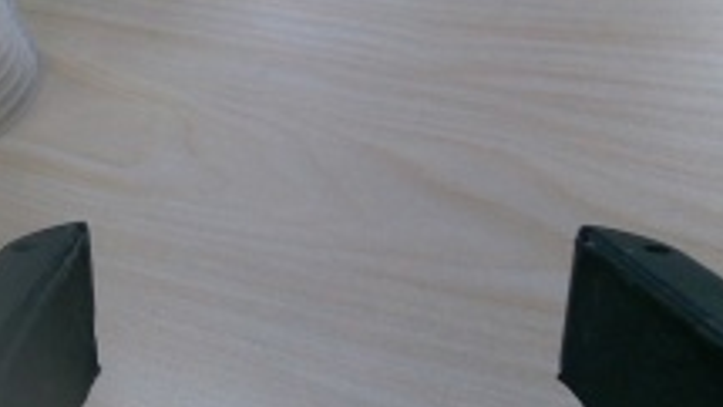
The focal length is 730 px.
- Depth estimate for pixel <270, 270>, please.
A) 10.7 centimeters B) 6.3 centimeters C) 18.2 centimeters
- C) 18.2 centimeters
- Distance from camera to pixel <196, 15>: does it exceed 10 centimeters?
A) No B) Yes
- B) Yes
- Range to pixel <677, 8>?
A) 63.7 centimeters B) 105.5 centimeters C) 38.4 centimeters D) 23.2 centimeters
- D) 23.2 centimeters
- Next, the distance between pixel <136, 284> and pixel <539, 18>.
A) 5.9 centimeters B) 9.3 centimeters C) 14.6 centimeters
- C) 14.6 centimeters
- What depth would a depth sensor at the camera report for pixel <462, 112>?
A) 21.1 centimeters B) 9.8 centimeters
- A) 21.1 centimeters
